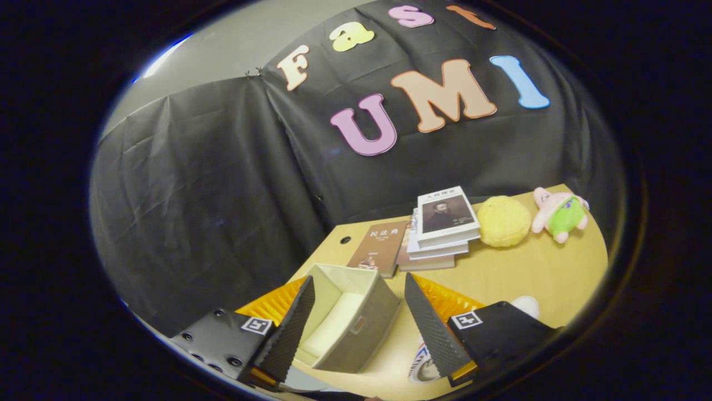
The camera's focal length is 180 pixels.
1. Now determine: point (x=253, y=118) or point (x=464, y=252), which is farther from the camera?
point (x=253, y=118)
2. closer one? point (x=354, y=217) / point (x=237, y=183)
point (x=237, y=183)
3. Verify: point (x=305, y=240) has smaller depth from the camera than point (x=379, y=167).
nope
